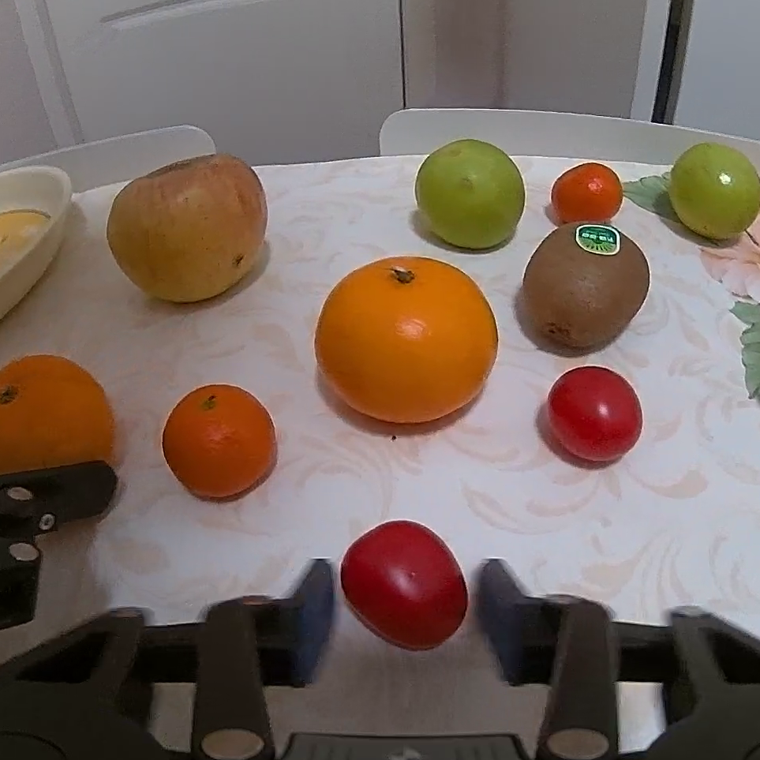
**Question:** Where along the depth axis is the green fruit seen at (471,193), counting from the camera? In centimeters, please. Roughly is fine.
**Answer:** 25

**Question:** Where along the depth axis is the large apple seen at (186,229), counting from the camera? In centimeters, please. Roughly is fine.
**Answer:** 22

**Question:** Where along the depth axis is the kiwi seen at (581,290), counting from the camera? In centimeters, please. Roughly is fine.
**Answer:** 21

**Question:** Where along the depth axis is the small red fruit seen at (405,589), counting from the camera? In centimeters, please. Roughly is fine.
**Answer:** 13

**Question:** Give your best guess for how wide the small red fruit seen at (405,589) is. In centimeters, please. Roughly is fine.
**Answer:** 3

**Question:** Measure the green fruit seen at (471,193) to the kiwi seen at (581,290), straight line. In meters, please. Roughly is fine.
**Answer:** 0.08

